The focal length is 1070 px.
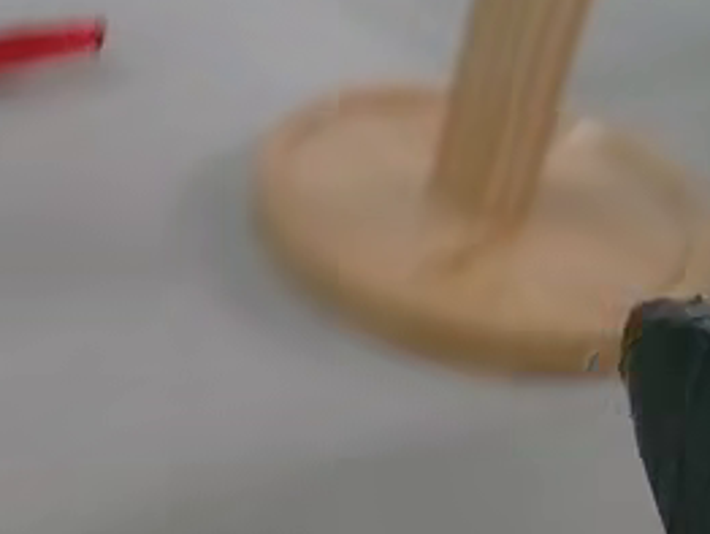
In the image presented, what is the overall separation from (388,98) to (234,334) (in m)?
0.116

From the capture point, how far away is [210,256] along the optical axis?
0.850 ft

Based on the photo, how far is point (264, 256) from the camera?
0.860 feet

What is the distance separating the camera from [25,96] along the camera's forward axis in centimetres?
31.1

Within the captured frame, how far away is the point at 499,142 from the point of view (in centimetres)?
26.8

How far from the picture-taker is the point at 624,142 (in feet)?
1.061

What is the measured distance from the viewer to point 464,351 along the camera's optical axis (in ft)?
0.799

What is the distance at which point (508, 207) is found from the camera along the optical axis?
0.276 m

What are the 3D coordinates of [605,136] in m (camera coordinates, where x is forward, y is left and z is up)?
(0.325, -0.070, 0.038)

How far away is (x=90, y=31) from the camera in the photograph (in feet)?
1.117

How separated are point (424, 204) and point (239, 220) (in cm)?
4.6

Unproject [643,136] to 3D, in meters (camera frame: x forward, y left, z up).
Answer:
(0.343, -0.085, 0.040)

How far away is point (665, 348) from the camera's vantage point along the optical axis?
0.101m

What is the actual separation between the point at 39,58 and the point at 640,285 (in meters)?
0.190

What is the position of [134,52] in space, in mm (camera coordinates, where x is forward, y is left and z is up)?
(344, 72, 70)
